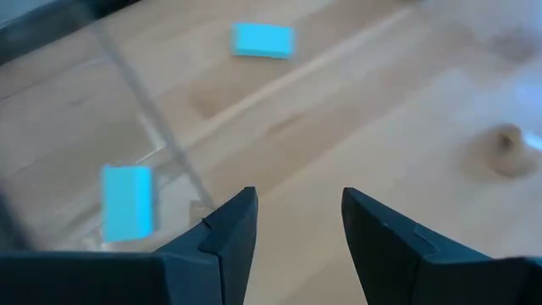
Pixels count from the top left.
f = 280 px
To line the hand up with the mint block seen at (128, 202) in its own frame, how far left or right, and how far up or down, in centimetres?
13.5 to the left, then 6.1 down
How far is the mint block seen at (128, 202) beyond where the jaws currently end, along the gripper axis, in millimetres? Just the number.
109
